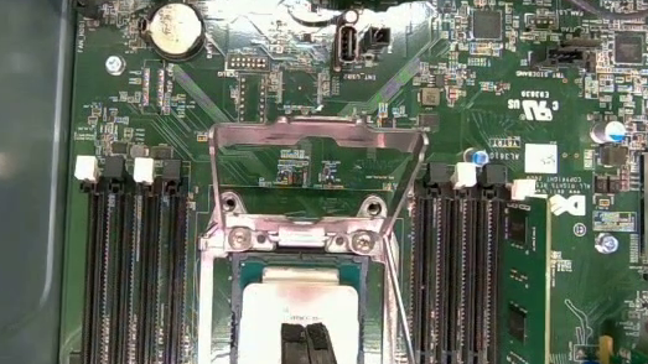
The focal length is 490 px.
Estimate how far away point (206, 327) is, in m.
0.18
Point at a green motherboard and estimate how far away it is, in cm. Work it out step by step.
Position in the image: (297, 133)
Edges: (70, 193), (644, 195)
Span in the image = sqrt((644 - 70)^2 + (195 - 193)^2) = 574 px
Actual span ≈ 22.5 cm
Distance from the camera = focal length * actual span / span in the image = 490 * 22.5 / 574 = 19.2 cm
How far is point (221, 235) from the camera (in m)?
0.19
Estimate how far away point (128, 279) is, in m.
0.18
